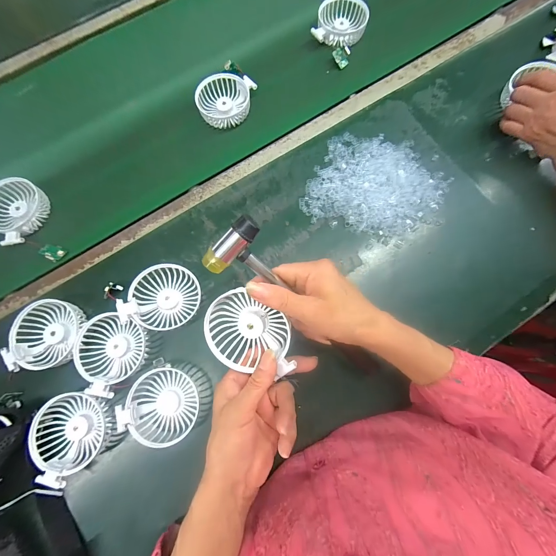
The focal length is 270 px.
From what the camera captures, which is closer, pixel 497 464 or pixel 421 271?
pixel 497 464

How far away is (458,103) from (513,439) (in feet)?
1.639

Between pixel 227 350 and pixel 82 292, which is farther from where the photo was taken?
pixel 82 292

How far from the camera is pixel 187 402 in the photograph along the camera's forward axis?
0.358m

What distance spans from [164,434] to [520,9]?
93.0 centimetres

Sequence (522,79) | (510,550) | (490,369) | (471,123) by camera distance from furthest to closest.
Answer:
(471,123) > (522,79) > (490,369) > (510,550)

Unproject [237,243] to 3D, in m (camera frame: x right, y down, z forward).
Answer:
(-0.036, -0.031, 0.237)

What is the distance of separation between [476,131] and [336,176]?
26.4 centimetres

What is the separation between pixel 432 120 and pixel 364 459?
0.507 m

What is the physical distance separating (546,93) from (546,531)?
19.89 inches

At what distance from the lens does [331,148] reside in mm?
432

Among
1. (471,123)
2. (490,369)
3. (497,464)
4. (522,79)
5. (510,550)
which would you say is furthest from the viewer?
(471,123)

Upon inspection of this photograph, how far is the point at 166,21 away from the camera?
1.646 feet

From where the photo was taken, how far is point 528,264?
396 millimetres

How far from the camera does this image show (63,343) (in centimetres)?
36.0

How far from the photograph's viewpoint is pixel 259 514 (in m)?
0.274

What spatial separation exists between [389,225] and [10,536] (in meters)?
0.611

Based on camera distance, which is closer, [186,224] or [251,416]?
[251,416]

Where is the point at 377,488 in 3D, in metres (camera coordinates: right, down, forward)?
(0.089, 0.186, 0.235)

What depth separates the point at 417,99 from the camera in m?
0.451

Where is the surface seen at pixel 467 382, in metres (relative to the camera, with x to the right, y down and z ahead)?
(0.174, 0.096, 0.244)

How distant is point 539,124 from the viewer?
37.7 centimetres

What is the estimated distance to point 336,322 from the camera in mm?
234
